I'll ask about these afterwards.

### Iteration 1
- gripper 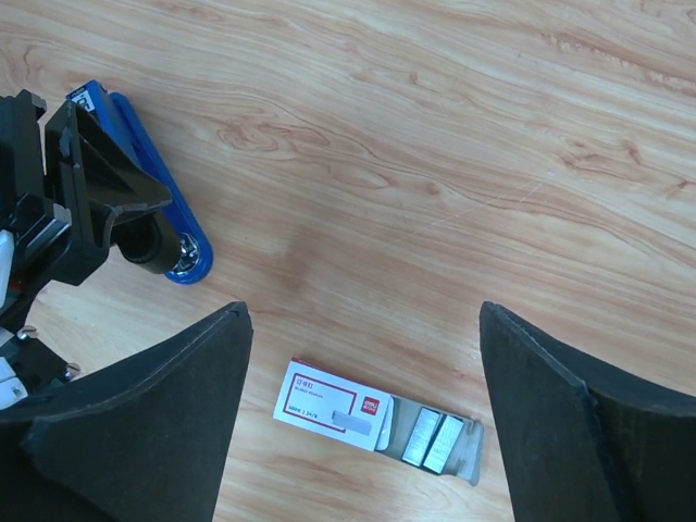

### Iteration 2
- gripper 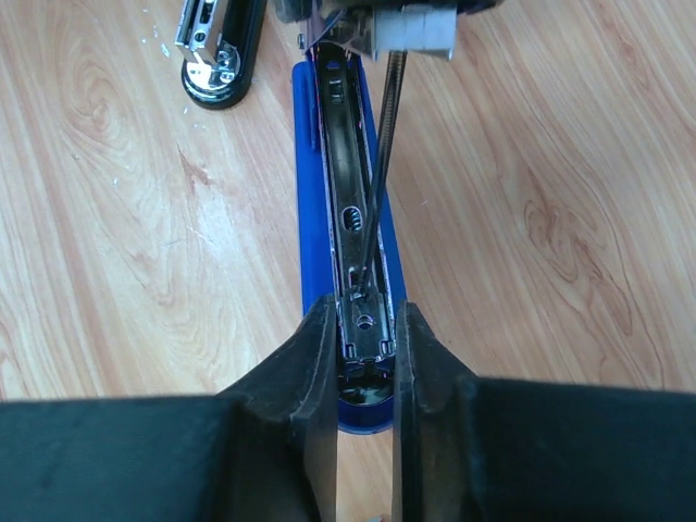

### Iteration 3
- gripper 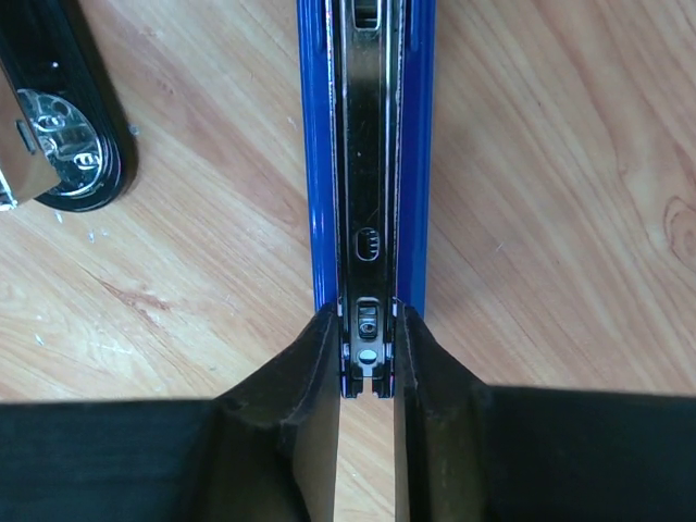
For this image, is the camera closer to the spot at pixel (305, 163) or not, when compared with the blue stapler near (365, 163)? No.
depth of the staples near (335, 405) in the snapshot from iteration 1 Somewhere near 29.9 centimetres.
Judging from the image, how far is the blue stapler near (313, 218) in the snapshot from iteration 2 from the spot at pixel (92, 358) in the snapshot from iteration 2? They're about 16.8 centimetres apart.
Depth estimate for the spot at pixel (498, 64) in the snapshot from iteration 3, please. 12.1 centimetres.
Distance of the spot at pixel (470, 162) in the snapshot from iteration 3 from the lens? 13.5 centimetres, roughly.
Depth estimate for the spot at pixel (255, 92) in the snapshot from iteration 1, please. The spot at pixel (255, 92) in the snapshot from iteration 1 sits about 34.4 centimetres away.
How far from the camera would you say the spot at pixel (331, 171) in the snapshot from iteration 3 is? Around 12.3 centimetres.
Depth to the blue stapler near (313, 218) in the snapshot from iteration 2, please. Close to 14.9 centimetres.
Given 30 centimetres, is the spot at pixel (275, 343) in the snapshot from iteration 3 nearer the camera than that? Yes.
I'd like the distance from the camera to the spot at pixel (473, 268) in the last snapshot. About 15.3 centimetres.
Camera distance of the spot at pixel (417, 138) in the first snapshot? About 32.9 centimetres from the camera.
